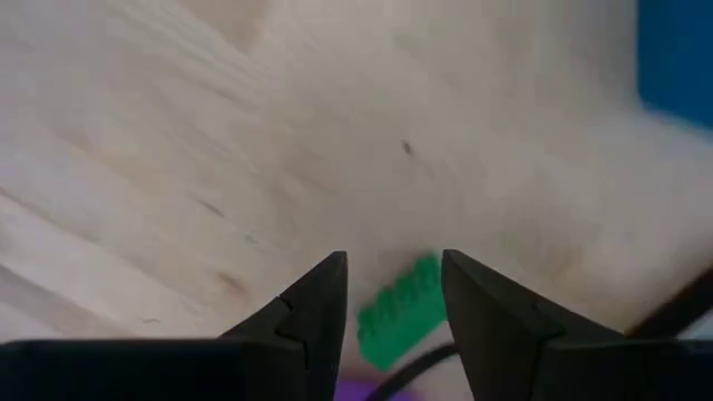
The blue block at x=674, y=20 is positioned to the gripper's right.
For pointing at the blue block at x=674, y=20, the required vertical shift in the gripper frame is up.
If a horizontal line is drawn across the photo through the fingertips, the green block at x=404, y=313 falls below it.
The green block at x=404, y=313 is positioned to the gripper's right.
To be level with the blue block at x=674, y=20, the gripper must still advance 7 centimeters.
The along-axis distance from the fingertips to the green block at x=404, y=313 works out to 6 centimeters.
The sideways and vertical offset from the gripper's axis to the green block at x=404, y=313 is 1 centimeter right and 7 centimeters down.
